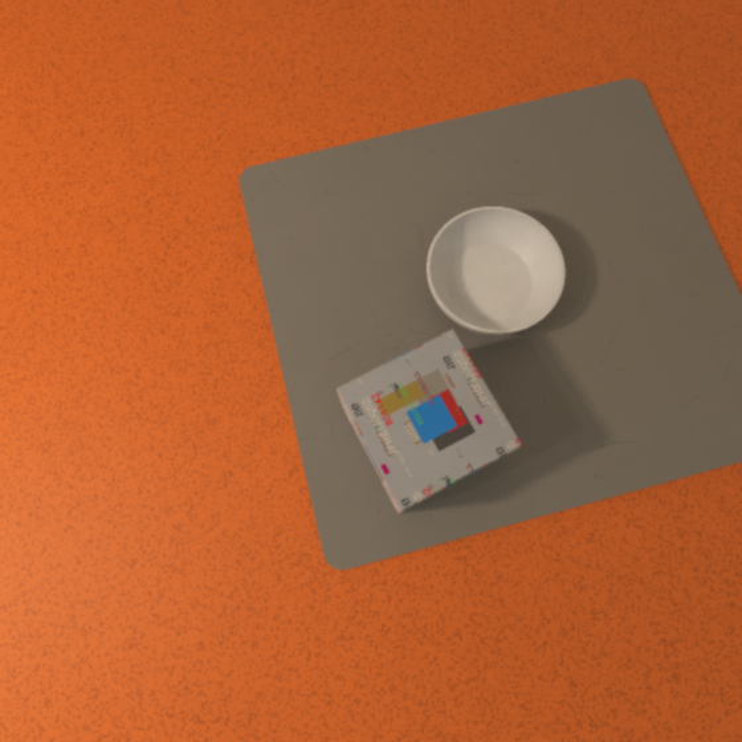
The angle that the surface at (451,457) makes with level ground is 0 degrees.
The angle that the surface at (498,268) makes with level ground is 0 degrees.
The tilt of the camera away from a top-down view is 15 degrees.
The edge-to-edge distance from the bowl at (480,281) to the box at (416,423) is 1.6 cm.
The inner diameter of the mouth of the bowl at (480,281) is 7.8 cm.
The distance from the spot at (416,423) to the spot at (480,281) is 11.9 cm.
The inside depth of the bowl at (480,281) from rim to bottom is 2.0 cm.
